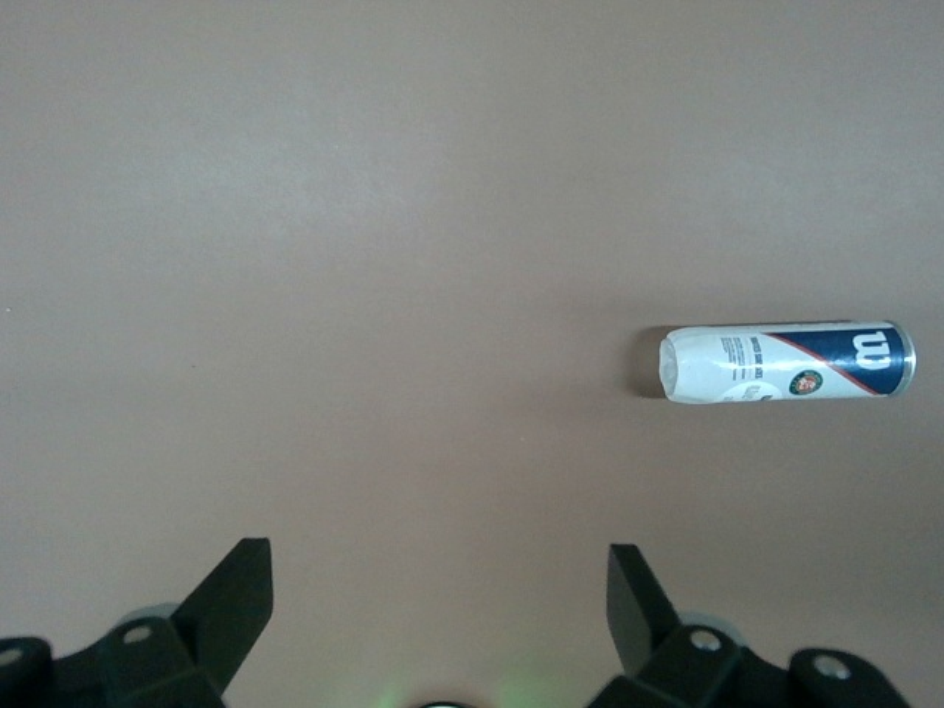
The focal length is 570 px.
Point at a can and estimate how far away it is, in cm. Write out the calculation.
Position in the image: (814, 360)
Opposite edges: (659, 366), (914, 357)
Size in pixels = √((914 − 659)² + (366 − 357)²) = 255 px
Actual size ≈ 22.6 cm
Depth = focal length × actual size / size in pixels = 570 × 22.6 / 255 = 50.5 cm
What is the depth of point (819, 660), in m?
0.098
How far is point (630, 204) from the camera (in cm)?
55.9
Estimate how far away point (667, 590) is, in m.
0.652
